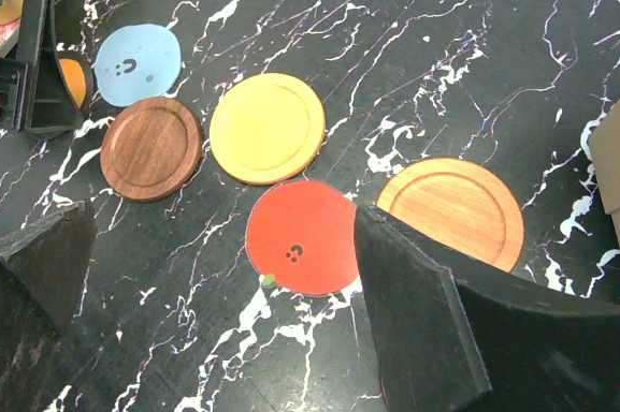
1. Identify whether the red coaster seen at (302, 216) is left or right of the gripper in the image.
Right.
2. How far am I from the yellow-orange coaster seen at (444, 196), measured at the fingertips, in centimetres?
20.5 centimetres.
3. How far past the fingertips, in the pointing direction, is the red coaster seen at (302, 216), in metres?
0.097 metres.
